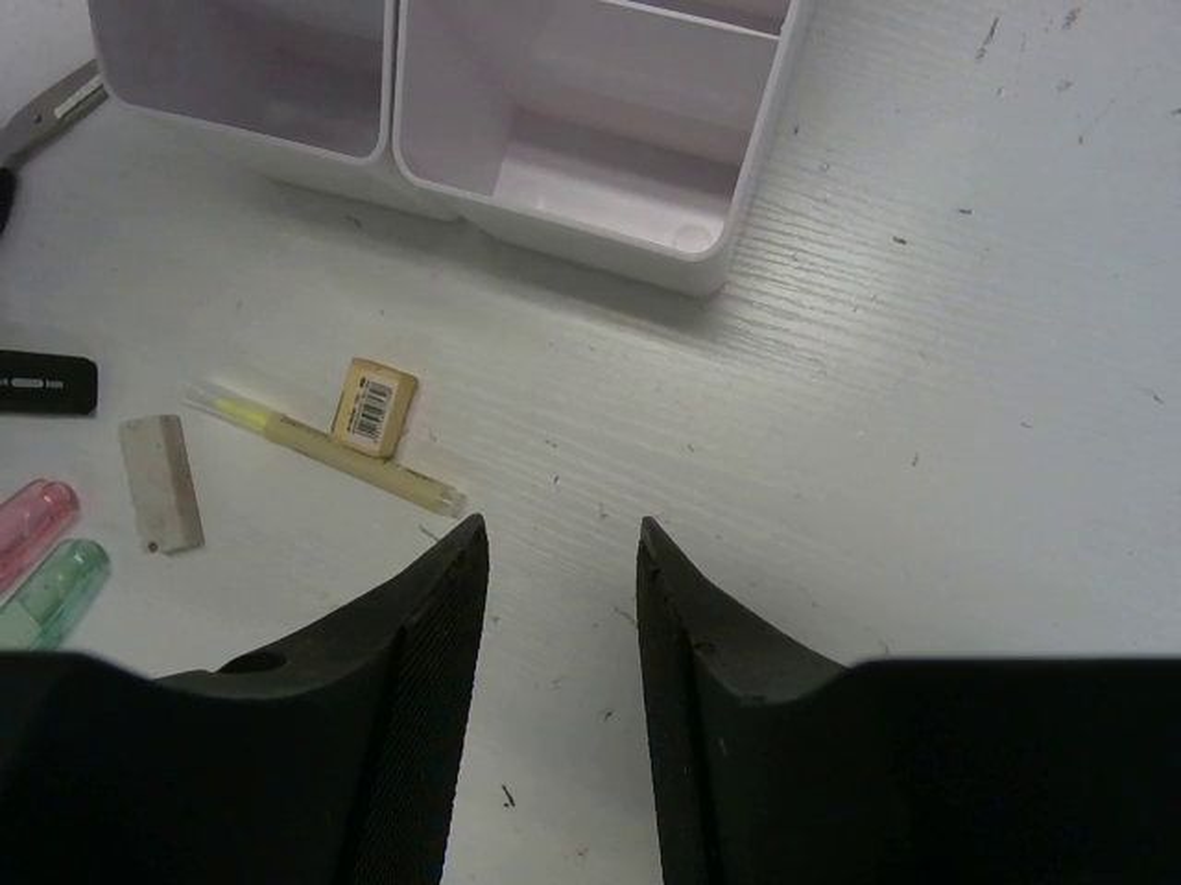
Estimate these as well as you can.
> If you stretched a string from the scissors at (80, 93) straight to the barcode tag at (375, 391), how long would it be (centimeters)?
~18.2 centimeters
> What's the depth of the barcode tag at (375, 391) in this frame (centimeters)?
~26.4 centimeters
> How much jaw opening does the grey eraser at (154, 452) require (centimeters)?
~2.4 centimeters
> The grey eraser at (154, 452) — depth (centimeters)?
~28.5 centimeters
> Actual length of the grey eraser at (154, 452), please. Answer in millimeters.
~54 millimeters
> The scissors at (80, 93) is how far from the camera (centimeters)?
~29.2 centimeters
